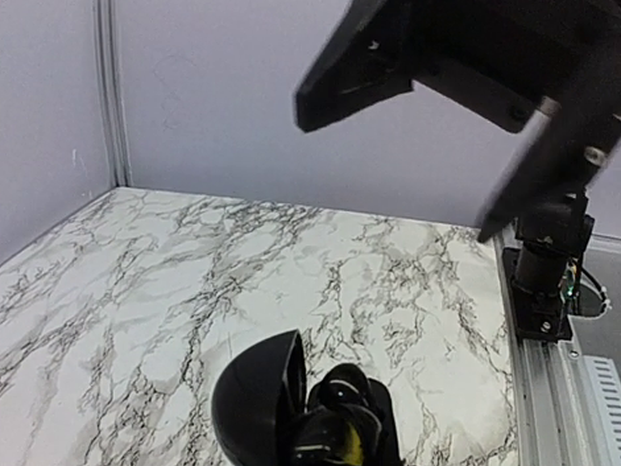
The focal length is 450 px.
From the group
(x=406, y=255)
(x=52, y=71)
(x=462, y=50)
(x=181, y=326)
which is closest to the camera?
(x=462, y=50)

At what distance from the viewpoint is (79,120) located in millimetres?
746

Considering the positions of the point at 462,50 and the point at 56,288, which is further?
the point at 56,288

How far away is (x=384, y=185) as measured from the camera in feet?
2.44

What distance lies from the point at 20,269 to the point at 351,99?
61.8 centimetres

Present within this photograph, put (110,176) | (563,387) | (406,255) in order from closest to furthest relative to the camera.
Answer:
1. (563,387)
2. (406,255)
3. (110,176)

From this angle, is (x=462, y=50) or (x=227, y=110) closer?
(x=462, y=50)

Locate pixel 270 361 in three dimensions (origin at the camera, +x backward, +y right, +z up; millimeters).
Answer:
(-92, -9, -27)

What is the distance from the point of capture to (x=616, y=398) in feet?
1.15

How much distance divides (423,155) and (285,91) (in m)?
0.25

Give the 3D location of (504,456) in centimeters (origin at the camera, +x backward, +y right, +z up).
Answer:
(-30.7, 15.6, -18.1)

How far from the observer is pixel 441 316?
0.48 m

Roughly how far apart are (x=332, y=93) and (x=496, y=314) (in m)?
0.43

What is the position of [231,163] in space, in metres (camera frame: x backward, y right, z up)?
(-0.811, -0.147, 0.129)

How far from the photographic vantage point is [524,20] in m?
0.13

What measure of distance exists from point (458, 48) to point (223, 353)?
36.3cm

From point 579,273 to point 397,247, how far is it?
0.26 metres

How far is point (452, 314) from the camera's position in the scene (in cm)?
47.8

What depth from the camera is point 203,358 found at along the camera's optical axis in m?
0.42

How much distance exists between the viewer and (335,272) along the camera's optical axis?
21.96 inches

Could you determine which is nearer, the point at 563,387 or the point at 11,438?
the point at 11,438

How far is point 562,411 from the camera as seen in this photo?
34.6cm

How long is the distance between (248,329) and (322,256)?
17.2 centimetres
